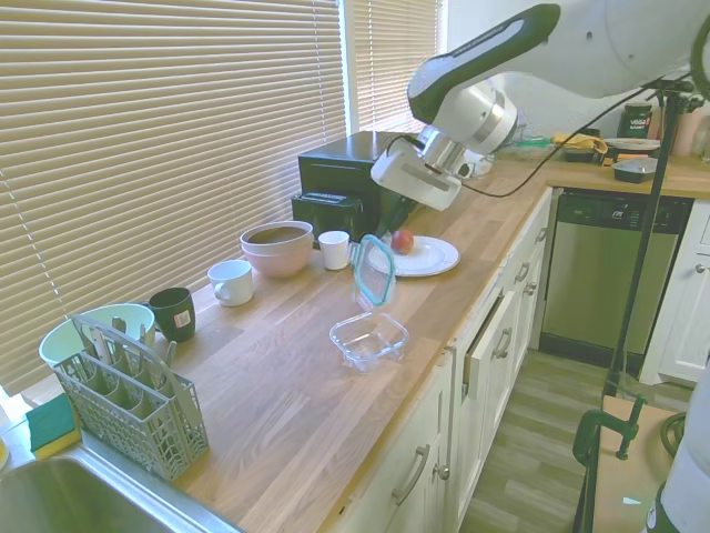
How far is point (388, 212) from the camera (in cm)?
83.9
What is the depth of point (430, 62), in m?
0.633
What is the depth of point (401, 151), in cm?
73.8
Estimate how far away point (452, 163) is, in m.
0.775
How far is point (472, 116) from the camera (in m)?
0.641
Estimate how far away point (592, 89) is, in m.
0.497
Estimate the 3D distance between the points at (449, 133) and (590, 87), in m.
0.215
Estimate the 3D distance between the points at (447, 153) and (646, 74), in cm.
33.6
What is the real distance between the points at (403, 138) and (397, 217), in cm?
15.6
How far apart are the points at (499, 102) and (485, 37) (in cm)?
12.1
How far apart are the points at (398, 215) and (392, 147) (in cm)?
14.3
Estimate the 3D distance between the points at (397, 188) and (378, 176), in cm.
4.9
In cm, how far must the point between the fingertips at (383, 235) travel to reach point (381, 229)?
1.5
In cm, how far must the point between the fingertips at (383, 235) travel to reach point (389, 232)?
1.8
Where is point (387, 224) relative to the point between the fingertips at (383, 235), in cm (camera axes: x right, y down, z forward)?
0.7, -2.0, -2.2
